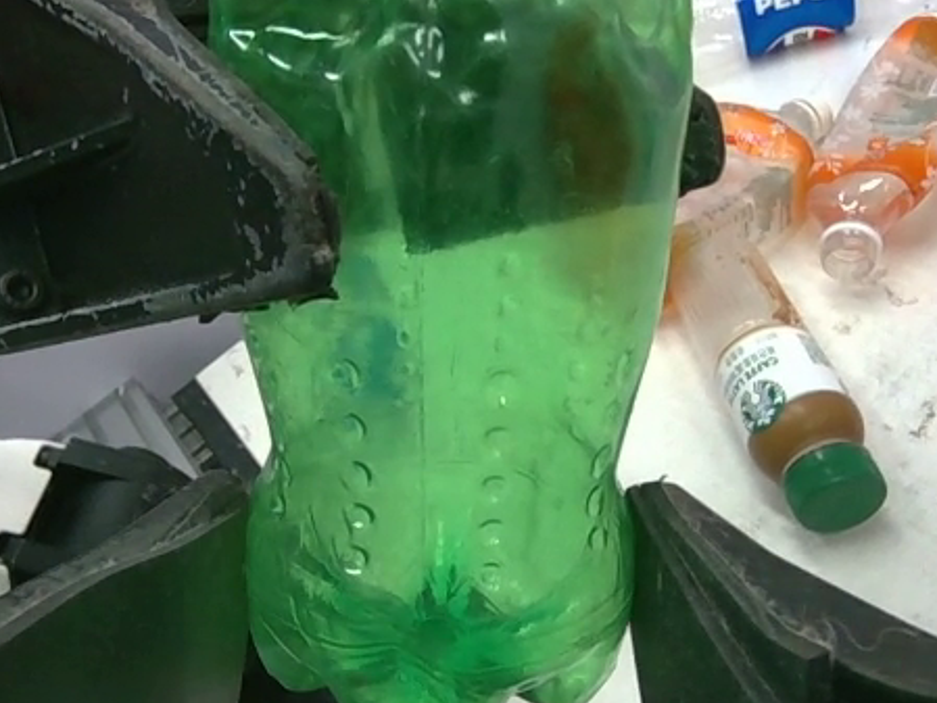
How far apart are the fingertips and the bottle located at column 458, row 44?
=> 77mm
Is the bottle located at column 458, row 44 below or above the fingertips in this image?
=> above
